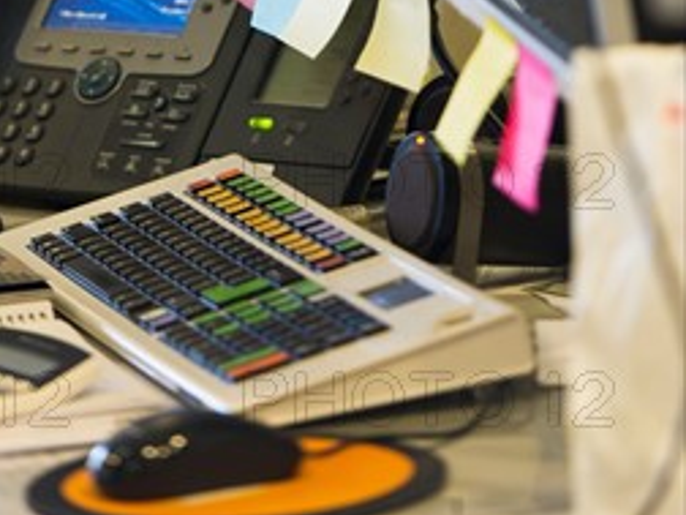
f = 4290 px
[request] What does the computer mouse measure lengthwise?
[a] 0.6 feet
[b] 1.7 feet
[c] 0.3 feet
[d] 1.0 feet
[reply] c
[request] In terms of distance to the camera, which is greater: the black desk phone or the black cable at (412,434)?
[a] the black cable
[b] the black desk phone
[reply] b
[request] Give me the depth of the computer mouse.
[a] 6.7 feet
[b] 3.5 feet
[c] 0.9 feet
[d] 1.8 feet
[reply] a
